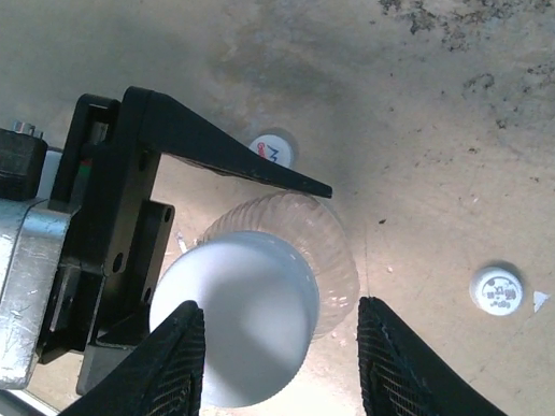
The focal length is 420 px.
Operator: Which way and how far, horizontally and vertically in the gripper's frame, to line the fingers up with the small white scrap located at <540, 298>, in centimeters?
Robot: Right 17.2 cm, down 12.6 cm.
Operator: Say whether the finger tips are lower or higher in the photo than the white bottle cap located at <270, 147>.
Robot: Lower.
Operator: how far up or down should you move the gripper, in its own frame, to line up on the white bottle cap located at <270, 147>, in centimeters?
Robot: Down 4.6 cm.
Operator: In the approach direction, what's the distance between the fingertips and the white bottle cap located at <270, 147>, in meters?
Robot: About 0.203 m.
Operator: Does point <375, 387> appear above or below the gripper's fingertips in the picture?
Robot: Below.
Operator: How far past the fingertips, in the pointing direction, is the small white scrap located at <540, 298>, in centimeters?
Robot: About 14.1 cm.
